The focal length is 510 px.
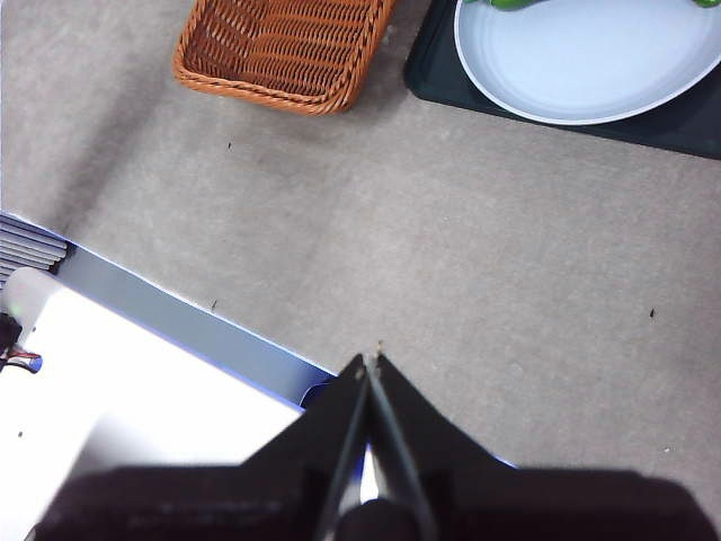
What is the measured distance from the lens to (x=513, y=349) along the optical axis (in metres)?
0.360

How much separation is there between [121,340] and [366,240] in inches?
10.35

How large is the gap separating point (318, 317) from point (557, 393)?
0.625 feet

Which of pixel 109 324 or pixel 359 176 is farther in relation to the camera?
pixel 109 324

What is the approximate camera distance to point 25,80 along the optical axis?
2.104ft

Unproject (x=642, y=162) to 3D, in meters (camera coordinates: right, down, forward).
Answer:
(0.192, -0.075, 0.359)

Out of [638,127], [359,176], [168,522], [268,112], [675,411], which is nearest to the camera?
[168,522]

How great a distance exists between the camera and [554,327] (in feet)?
1.161

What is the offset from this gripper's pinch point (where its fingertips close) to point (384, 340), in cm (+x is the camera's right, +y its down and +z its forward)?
(1.1, 2.7, 27.2)

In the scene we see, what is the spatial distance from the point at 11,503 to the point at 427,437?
579mm

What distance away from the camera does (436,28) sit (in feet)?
1.441

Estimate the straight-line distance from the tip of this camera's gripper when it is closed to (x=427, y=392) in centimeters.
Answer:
26.2

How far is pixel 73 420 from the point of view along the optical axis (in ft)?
1.599

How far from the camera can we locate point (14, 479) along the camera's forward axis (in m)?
0.499

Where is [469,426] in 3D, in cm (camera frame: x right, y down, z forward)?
(7.0, 11.1, 35.9)

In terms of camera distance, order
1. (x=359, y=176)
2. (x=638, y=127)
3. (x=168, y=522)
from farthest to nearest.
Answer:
(x=359, y=176)
(x=638, y=127)
(x=168, y=522)

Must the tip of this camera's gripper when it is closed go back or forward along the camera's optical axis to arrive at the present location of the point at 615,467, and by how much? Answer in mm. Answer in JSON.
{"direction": "forward", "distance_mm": 199}

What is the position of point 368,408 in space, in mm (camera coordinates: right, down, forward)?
(0, 31, 113)

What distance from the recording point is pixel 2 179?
2.004 feet

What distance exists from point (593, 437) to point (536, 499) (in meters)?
0.315

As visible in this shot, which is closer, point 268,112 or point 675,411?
point 675,411

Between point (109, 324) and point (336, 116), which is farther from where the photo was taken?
point (109, 324)

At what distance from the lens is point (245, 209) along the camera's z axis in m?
0.472

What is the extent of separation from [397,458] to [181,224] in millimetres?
452

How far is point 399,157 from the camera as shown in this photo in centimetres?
42.8

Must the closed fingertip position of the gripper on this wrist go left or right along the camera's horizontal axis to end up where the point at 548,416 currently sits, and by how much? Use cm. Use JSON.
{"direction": "right", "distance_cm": 11.9}

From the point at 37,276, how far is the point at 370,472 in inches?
21.05
